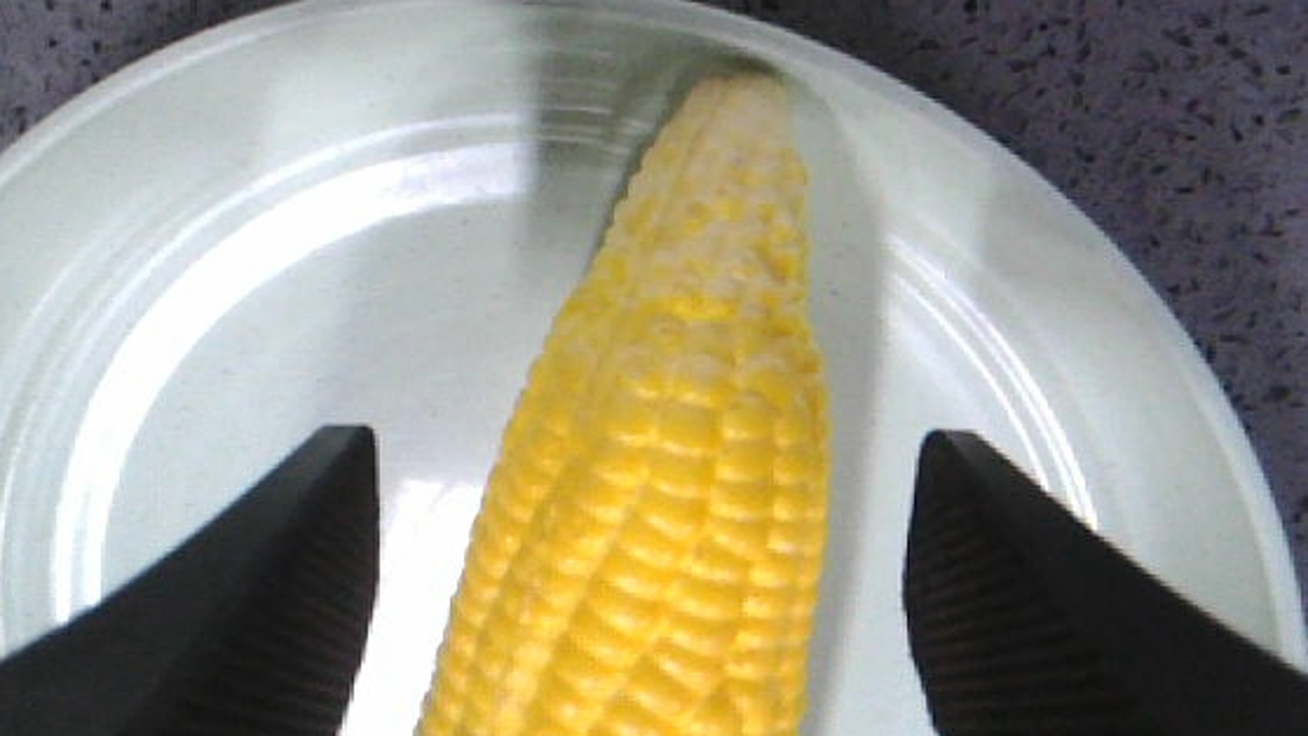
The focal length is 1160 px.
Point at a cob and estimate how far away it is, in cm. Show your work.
Position in the image: (620, 669)
Endpoints: (504, 435), (826, 485)
Size in the image = sqrt((826 - 504)**2 + (485 - 435)**2) = 326 px
Real size ~ 3.9 cm
Distance from the camera = focal length * real size / size in the image = 1160 * 3.9 / 326 = 13.9 cm
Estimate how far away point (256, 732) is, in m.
0.09
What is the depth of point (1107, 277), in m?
0.13
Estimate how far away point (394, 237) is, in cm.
15.8
